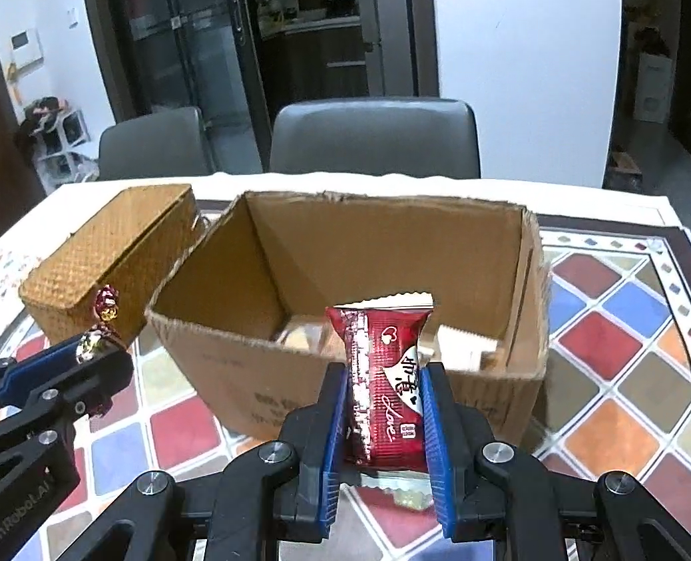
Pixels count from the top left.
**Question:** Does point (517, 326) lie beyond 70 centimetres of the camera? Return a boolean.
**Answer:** false

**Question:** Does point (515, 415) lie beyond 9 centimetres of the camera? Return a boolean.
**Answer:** true

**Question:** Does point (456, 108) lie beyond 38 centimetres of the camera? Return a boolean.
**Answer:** true

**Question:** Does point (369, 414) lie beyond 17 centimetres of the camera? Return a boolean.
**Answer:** false

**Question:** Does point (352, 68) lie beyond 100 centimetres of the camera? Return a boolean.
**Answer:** true

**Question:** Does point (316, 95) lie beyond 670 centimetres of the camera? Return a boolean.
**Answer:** false

